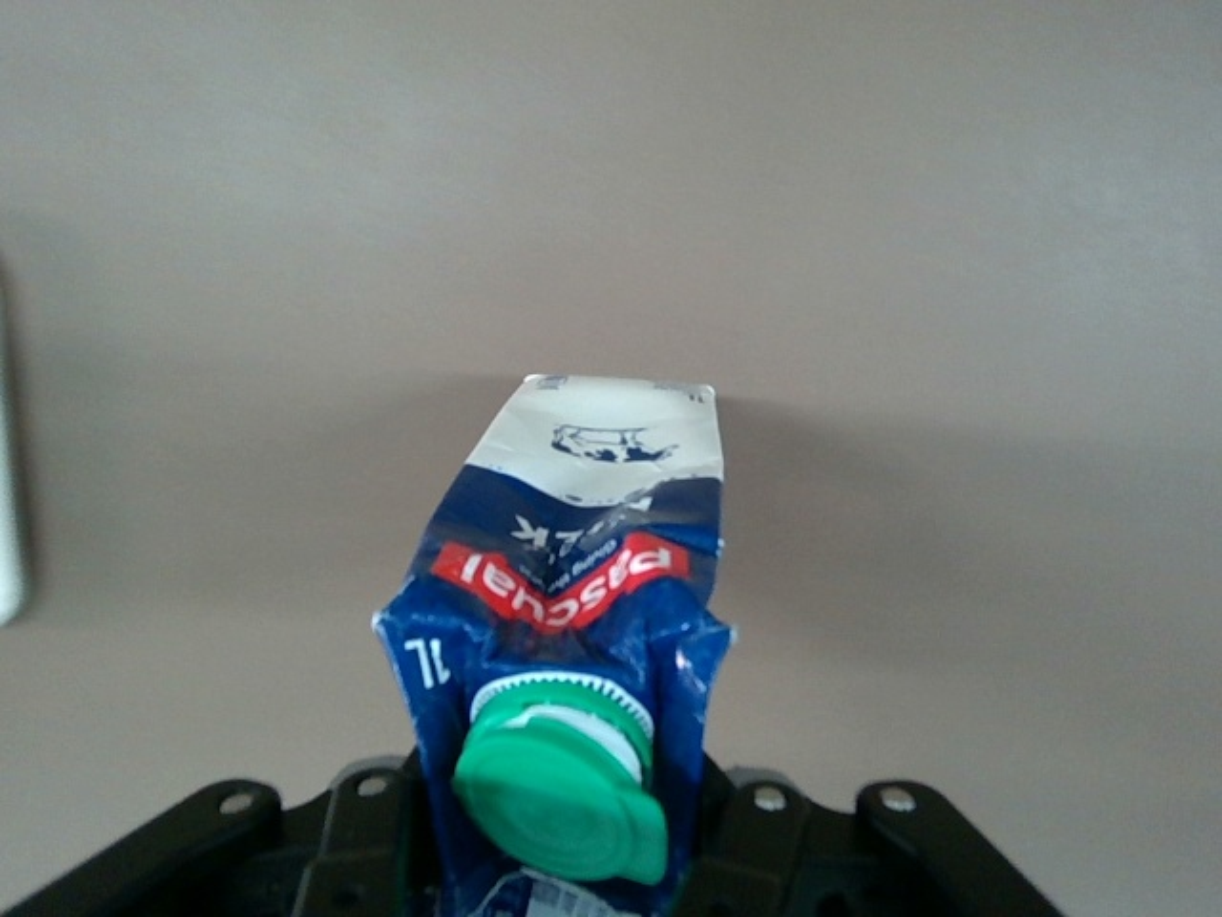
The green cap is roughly 3.3 centimetres across.
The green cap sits 11.9 centimetres from the camera.
